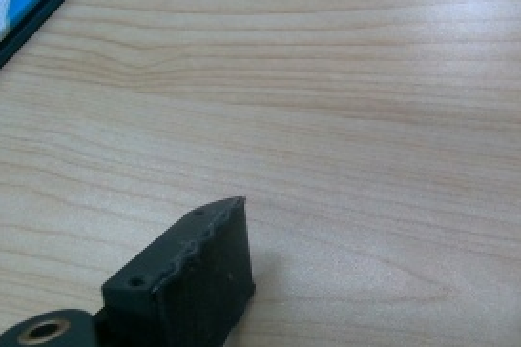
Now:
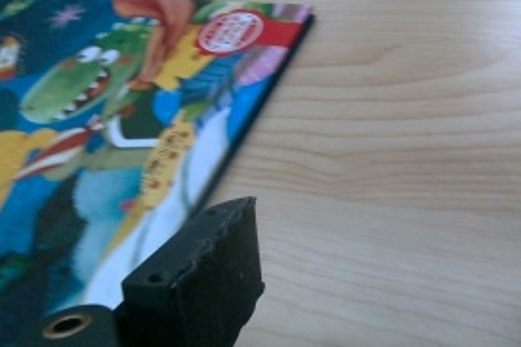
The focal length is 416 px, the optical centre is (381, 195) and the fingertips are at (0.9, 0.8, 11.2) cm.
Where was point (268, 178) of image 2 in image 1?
[60, 67]
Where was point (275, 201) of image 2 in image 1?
[65, 92]
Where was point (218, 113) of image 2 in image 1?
out of view
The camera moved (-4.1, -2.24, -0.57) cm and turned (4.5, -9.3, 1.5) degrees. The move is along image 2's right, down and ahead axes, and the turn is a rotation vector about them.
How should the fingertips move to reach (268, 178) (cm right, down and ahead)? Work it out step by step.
Match in image 1: (60, 67)
Lens distortion: small
Corrected for the turn = (60, 67) rotated by (-4.5, 9.3, -1.5) degrees = (159, 119)
Shift in x = 159 - 268 = -109 px
Pixels from centre = 159 - 381 = -222 px
Depth = (focal length × move right - pixels from centre × move ahead) / shift = (416 × (-4.1) - (-222) × (-0.57)) / (-109) = (-1705.6 - 126.54) / (-109) = -1832.14 / (-109) = 16.8 cm
Right of the camera = (x - centre x) × depth / focal length = (268 - 381) × 16.8 / 416 = -4.6 cm
Down from the camera = (y - centre y) × depth / focal length = (178 - 195) × 16.8 / 416 = -0.7 cm
From the fingertips = (right, down, depth) - fingertips = (-4.6, -0.7, 16.8) - (0.9, 0.8, 11.2) = (-5.5, -1.5, 5.6) cm
Between the fingers? no
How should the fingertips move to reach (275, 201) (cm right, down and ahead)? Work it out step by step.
Match in image 1: (65, 92)
Lens distortion: small
Corrected for the turn = (65, 92) rotated by (-4.5, 9.3, -1.5) degrees = (162, 141)
Shift in x = 162 - 275 = -113 px
Pixels from centre = 162 - 381 = -219 px
Depth = (focal length × move right - pixels from centre × move ahead) / shift = (416 × (-4.1) - (-219) × (-0.57)) / (-113) = (-1705.6 - 124.83) / (-113) = -1830.43 / (-113) = 16.2 cm
Right of the camera = (x - centre x) × depth / focal length = (275 - 381) × 16.2 / 416 = -4.1 cm
Down from the camera = (y - centre y) × depth / focal length = (201 - 195) × 16.2 / 416 = 0.2 cm
From the fingertips = (right, down, depth) - fingertips = (-4.1, 0.2, 16.2) - (0.9, 0.8, 11.2) = (-5.0, -0.6, 5.0) cm
Between the fingers? no
